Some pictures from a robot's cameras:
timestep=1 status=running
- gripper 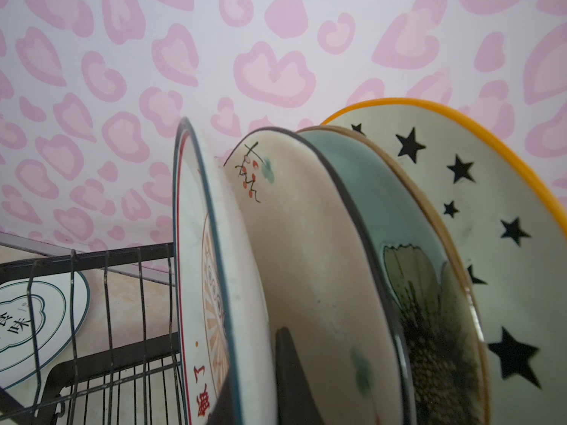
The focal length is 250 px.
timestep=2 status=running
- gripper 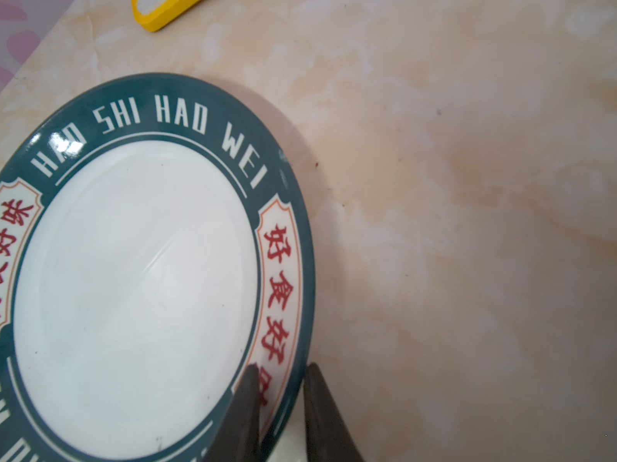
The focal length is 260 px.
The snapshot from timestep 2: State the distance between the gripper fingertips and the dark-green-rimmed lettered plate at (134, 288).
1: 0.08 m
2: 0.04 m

1

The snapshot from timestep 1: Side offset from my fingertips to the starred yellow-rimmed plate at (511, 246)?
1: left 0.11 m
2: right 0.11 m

2

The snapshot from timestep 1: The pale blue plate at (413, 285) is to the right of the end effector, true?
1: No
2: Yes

2

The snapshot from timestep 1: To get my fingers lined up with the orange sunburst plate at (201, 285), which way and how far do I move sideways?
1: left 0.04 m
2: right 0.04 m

1

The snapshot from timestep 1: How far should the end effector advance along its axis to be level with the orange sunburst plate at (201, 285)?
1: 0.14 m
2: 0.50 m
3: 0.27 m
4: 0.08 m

4

